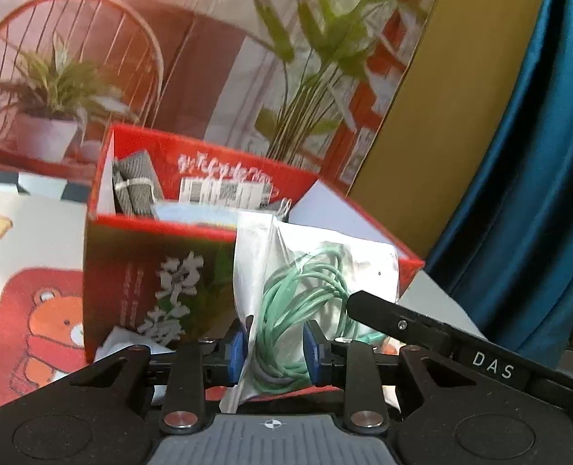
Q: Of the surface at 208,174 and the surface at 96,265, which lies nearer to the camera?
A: the surface at 96,265
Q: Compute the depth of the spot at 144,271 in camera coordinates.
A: 17.2 centimeters
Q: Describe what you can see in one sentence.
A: A black gripper holds a clear and white packet with green strands inside, in front of an open red-rimmed box, with a patterned backdrop of plants and branches behind it.
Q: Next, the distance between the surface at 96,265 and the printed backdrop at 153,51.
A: 50.5 centimeters
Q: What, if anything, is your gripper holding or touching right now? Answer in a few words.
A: A clear and white packet with green contents
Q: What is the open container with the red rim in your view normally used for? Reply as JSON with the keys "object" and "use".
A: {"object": "open box", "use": "storing or carrying items"}
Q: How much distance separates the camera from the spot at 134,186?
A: 31.1 centimeters
